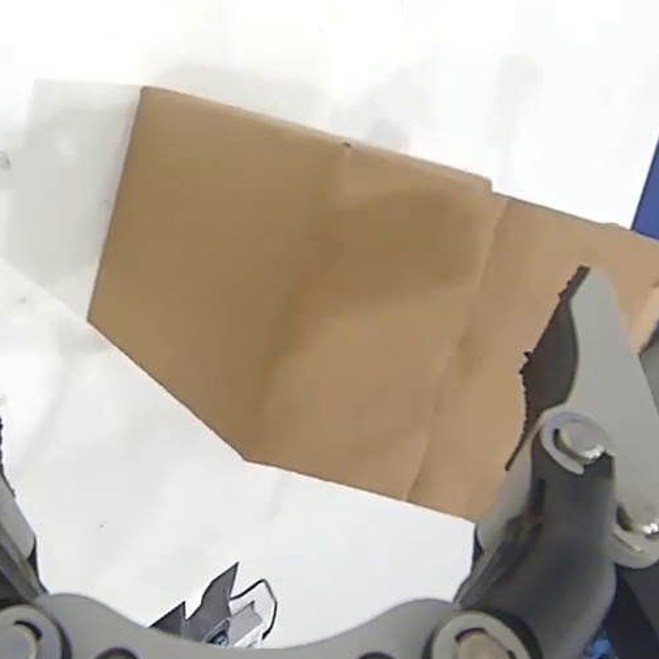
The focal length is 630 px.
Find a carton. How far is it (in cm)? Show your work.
Location: (329, 312)
Endpoints: (325, 480), (417, 159)
Size in the image = √((417 − 325)² + (480 − 159)²) = 334 px
Actual size ≈ 8.4 cm
Distance from the camera = focal length × actual size ÷ size in the image = 630 × 8.4 ÷ 334 = 15.8 cm
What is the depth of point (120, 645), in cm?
6.1
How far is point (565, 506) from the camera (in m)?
0.076
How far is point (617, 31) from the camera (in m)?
0.413
